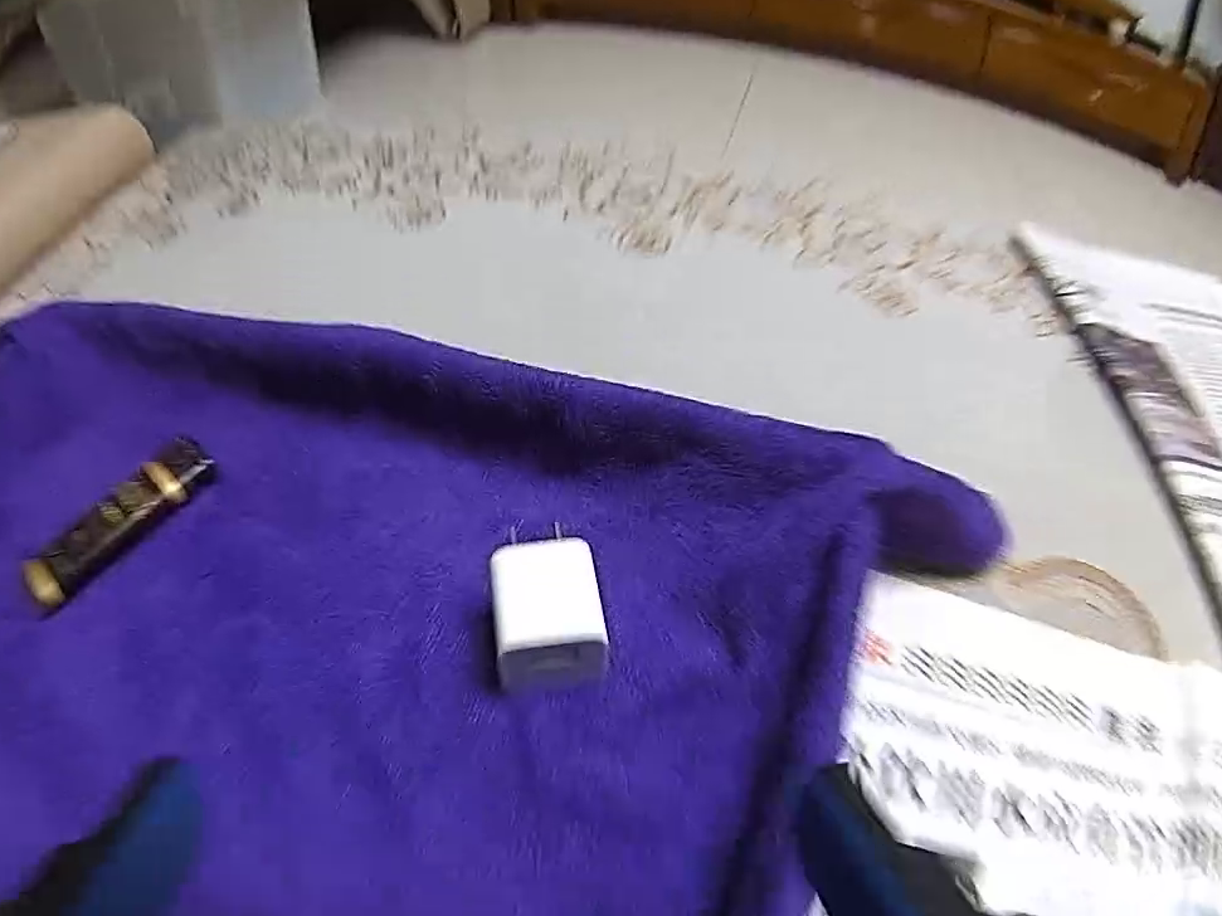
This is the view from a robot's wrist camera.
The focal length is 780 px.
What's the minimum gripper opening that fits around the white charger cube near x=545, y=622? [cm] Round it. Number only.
3
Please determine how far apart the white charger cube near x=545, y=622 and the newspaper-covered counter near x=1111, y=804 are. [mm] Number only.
176
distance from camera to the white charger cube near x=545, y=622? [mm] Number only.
184
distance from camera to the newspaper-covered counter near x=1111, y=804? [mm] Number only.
163
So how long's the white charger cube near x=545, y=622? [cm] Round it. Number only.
4
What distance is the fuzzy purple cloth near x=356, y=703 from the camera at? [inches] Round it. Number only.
8
